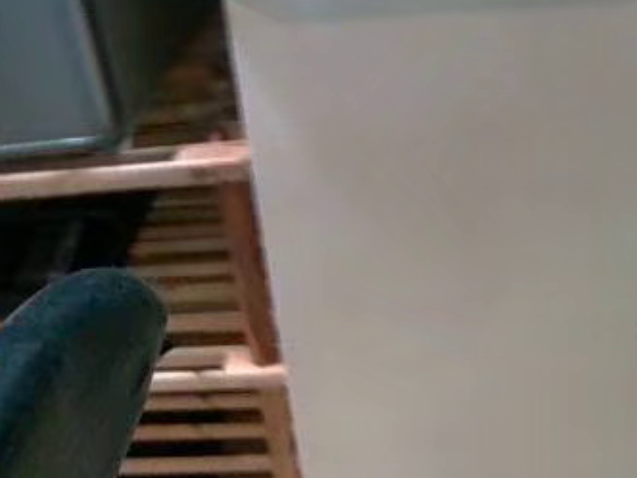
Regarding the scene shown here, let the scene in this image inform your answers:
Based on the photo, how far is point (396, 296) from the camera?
54.4cm

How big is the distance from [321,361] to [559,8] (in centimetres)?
30.1

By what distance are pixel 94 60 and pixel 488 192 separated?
27.5 cm

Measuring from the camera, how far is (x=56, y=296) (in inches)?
3.32

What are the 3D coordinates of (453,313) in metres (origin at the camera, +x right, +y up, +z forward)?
(0.094, -0.052, 0.546)

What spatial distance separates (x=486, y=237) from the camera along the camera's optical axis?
50.9 centimetres

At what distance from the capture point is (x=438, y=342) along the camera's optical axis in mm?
561

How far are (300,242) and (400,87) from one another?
13.0cm

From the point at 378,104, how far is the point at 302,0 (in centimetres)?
7.6

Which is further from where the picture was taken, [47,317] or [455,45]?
[455,45]

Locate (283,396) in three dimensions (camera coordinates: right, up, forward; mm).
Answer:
(-30, -129, 646)

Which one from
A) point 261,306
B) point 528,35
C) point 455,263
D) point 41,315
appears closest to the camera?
point 41,315

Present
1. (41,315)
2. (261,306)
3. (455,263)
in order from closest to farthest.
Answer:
(41,315) < (455,263) < (261,306)

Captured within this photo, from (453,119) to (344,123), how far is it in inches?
2.61

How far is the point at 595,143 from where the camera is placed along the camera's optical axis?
0.467 meters

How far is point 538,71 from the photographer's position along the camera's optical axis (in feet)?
1.470

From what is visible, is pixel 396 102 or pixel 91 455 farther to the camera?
pixel 396 102

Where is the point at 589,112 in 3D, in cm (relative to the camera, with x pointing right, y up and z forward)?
(16.0, 7.5, 45.8)

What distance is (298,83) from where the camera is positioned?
46.9 centimetres

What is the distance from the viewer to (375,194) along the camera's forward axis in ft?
1.650

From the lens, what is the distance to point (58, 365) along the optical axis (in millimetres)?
74

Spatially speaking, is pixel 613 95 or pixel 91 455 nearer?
pixel 91 455

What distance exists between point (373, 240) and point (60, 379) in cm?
45.3
